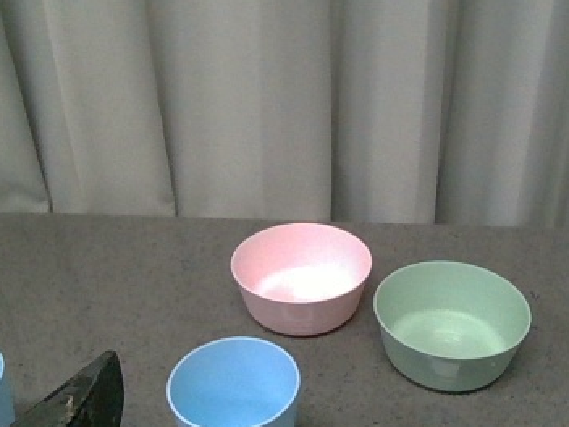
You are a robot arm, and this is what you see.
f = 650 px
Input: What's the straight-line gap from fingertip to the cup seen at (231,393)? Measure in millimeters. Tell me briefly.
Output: The cup seen at (231,393) sits 335 millimetres from the gripper's fingertips.
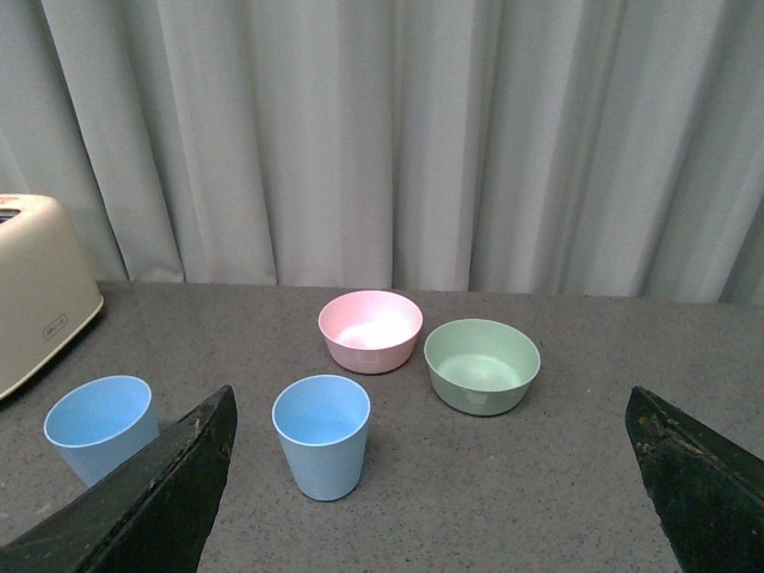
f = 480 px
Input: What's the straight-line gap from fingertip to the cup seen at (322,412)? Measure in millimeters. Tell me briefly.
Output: The cup seen at (322,412) sits 333 millimetres from the gripper's fingertips.
